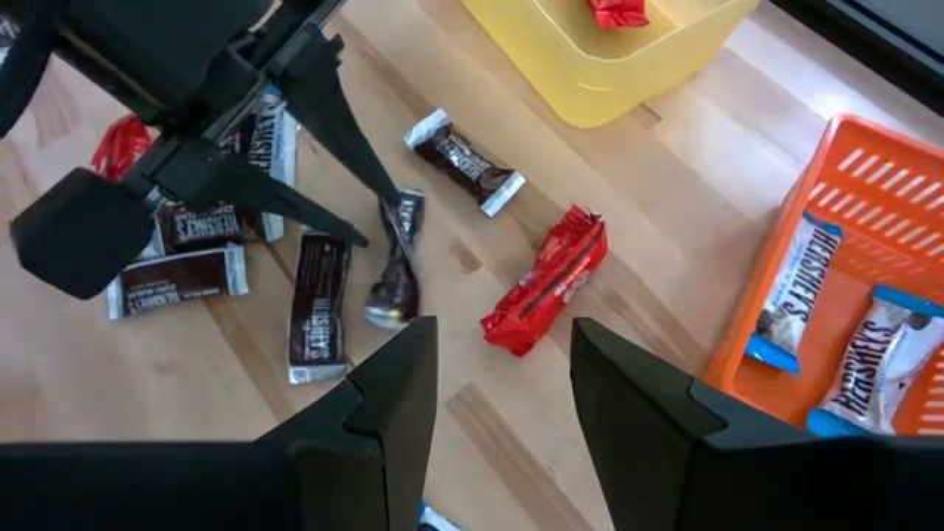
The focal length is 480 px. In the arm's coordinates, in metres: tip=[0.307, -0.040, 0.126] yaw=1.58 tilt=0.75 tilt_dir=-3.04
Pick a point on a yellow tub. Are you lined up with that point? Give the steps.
Yellow tub: at (595, 68)
Spot straight below the gripper: (515, 404)
Error right in the image ≈ 0.043 m
Error up in the image ≈ 0.151 m
Image right, in the arm's axes = (cos(yaw), sin(yaw)) = (cos(1.58), sin(1.58)) = (-0.009, 1.000)
Image up, in the arm's axes = (-sin(yaw), cos(yaw)) = (-1.000, -0.009)
Move = error right * image right + error up * image up = 0.043 * (-0.009, 1.000) + 0.151 * (-1.000, -0.009) = (-0.151, 0.042) m
Target = tip + move = (0.307, -0.040) + (-0.151, 0.042) = (0.156, 0.002) m
Length of the move = sqrt((-0.151)^2 + 0.042^2) = 0.157 m
Lined up (within 0.02 m)? 0.157 >= 0.02, so no
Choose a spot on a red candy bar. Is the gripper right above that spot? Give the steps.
Red candy bar: at (571, 255)
Spot straight below the gripper: (515, 404)
Error right in the image ≈ 0.030 m
Error up in the image ≈ 0.068 m
Image right, in the arm's axes = (cos(yaw), sin(yaw)) = (cos(1.58), sin(1.58)) = (-0.009, 1.000)
Image up, in the arm's axes = (-sin(yaw), cos(yaw)) = (-1.000, -0.009)
Move = error right * image right + error up * image up = 0.030 * (-0.009, 1.000) + 0.068 * (-1.000, -0.009) = (-0.068, 0.029) m
Target = tip + move = (0.307, -0.040) + (-0.068, 0.029) = (0.239, -0.011) m
Length of the move = sqrt((-0.068)^2 + 0.029^2) = 0.074 m
Lined up (within 0.02 m)? 0.074 >= 0.02, so no
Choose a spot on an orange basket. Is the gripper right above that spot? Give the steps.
Orange basket: at (870, 185)
Spot straight below the gripper: (515, 404)
Error right in the image ≈ 0.180 m
Error up in the image ≈ 0.101 m
Image right, in the arm's axes = (cos(yaw), sin(yaw)) = (cos(1.58), sin(1.58)) = (-0.009, 1.000)
Image up, in the arm's axes = (-sin(yaw), cos(yaw)) = (-1.000, -0.009)
Move = error right * image right + error up * image up = 0.180 * (-0.009, 1.000) + 0.101 * (-1.000, -0.009) = (-0.103, 0.179) m
Target = tip + move = (0.307, -0.040) + (-0.103, 0.179) = (0.204, 0.139) m
Length of the move = sqrt((-0.103)^2 + 0.179^2) = 0.207 m
Lined up (within 0.02 m)? 0.207 >= 0.02, so no
